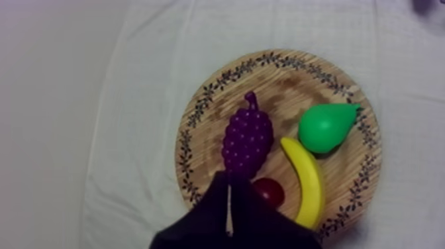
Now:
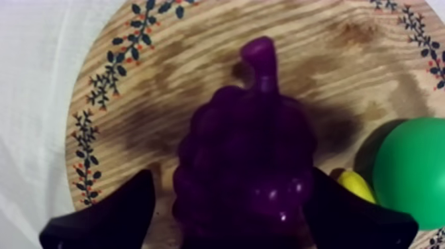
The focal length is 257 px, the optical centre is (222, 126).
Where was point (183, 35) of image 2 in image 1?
[223, 96]
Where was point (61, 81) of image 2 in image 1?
[172, 120]
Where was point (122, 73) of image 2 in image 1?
[201, 113]
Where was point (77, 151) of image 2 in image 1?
[181, 147]
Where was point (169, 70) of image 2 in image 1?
[220, 110]
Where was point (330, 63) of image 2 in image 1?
[280, 97]
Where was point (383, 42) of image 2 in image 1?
[301, 83]
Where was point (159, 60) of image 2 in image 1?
[216, 107]
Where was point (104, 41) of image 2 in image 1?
[194, 101]
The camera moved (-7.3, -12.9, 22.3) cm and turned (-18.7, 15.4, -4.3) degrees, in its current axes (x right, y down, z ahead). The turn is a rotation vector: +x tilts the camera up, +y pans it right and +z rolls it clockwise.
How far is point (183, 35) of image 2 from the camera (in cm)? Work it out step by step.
Same point in image 1: (223, 96)
Lens distortion: too large to triangulate
Depth: about 15.0 cm
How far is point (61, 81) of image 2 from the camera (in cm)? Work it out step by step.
Same point in image 1: (172, 120)
Lens distortion: too large to triangulate
Depth: about 17.5 cm
